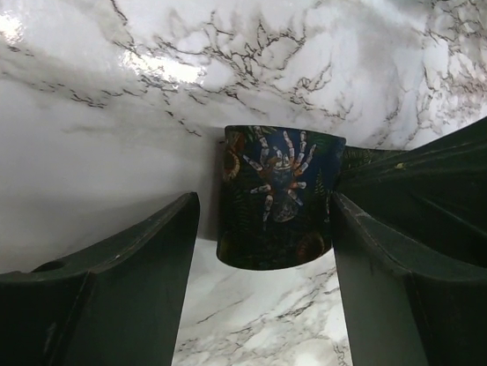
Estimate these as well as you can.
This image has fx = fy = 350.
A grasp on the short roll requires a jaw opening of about 2 inches.
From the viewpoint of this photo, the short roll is 5 inches away.
